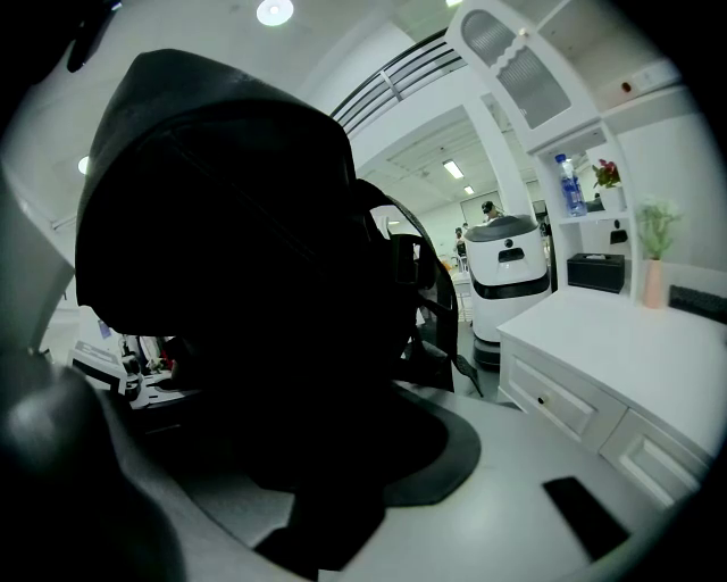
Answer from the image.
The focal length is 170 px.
In this image, is the spot at (419, 141) over 96 centimetres away from the camera?
Yes.
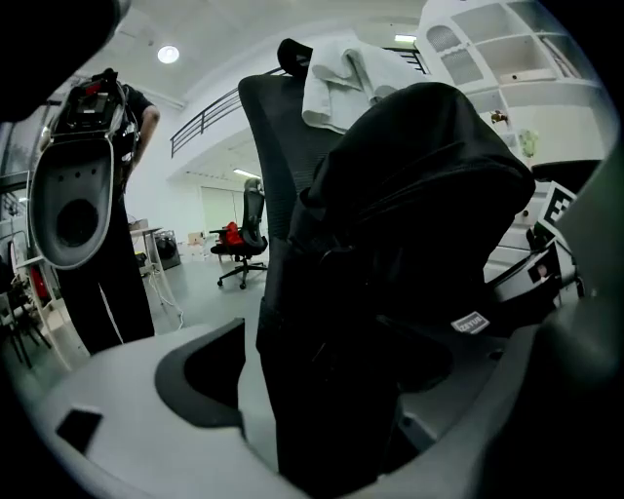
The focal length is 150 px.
In this image, is the spot at (196, 186) over 870 centimetres away from the camera?
No.
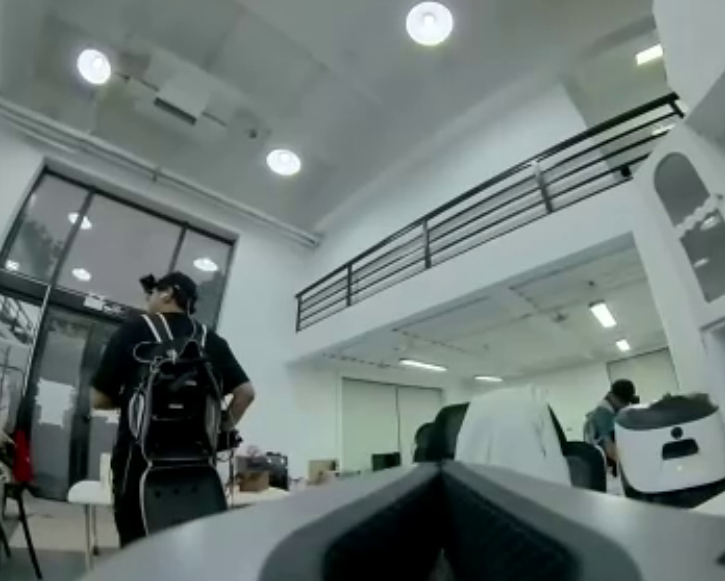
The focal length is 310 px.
In this image, is the spot at (373, 103) over 250 centimetres away from the camera?
Yes.
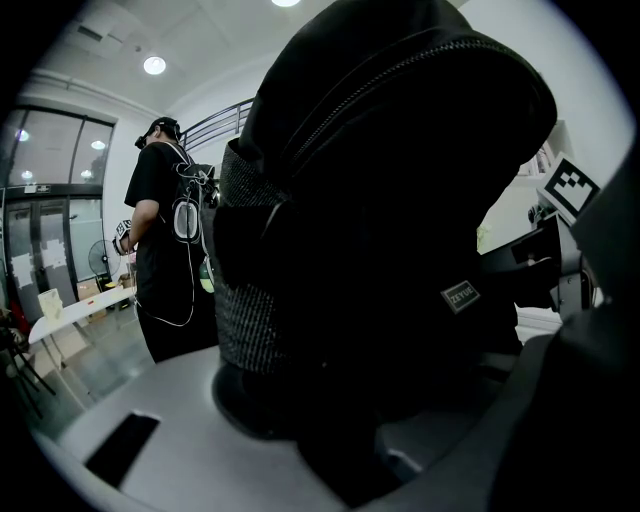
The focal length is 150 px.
In this image, is the spot at (223, 140) over 400 centimetres away from the camera?
No.
